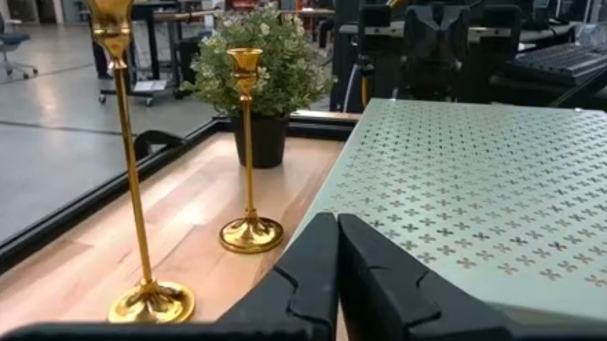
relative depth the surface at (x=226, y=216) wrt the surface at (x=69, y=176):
-188.2cm
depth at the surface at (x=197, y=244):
46.1cm
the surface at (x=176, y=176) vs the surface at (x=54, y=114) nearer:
The surface at (x=176, y=176)
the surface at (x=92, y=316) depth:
35.9cm
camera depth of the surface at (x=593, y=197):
25.4cm
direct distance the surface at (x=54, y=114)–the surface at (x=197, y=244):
338.7cm
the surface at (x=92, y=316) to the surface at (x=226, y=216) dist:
18.2cm
